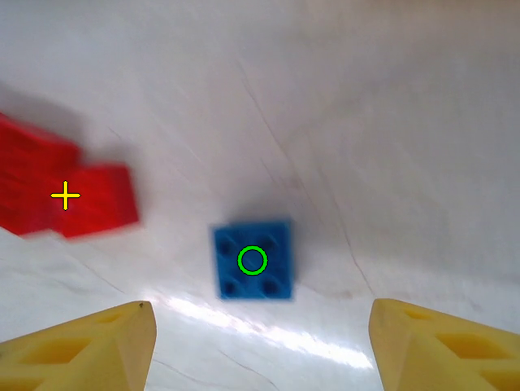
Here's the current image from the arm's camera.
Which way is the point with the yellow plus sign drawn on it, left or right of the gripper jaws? left
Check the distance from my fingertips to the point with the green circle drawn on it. 3.7 cm
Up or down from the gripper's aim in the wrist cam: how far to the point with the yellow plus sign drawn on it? 0.8 cm up
